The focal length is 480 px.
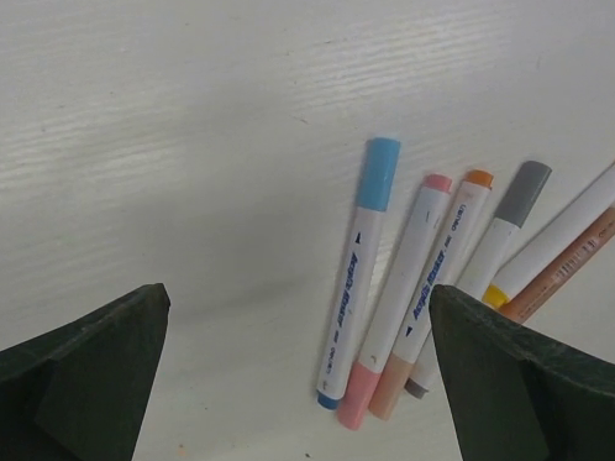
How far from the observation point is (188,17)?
0.187 m

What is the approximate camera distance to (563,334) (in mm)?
240

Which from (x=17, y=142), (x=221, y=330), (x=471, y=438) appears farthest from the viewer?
(x=221, y=330)

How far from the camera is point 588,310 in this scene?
24.1 cm

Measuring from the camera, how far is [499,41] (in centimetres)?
20.9

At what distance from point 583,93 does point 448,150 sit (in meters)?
0.071

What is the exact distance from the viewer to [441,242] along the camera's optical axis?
0.220 meters

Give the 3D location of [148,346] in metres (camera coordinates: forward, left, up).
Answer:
(0.136, 0.045, -0.033)

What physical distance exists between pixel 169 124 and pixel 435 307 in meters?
0.123

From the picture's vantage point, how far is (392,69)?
0.204m

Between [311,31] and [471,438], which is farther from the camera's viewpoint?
[311,31]

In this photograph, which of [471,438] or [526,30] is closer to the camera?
[471,438]

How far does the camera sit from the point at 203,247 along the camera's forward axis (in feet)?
0.665

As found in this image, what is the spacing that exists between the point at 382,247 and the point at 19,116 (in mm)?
154

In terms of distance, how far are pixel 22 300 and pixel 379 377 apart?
156 millimetres

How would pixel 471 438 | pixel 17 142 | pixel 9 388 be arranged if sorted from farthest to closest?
pixel 17 142, pixel 471 438, pixel 9 388

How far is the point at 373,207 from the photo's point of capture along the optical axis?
0.685 feet

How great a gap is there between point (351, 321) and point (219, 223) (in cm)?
7.3

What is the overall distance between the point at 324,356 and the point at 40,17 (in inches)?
6.96

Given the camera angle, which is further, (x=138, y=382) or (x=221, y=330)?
(x=221, y=330)

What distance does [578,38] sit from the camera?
215 mm

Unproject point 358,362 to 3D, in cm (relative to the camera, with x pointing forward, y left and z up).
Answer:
(22.4, -2.4, -6.2)

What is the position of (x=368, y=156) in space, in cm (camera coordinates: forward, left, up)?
(20.8, -2.6, 3.2)
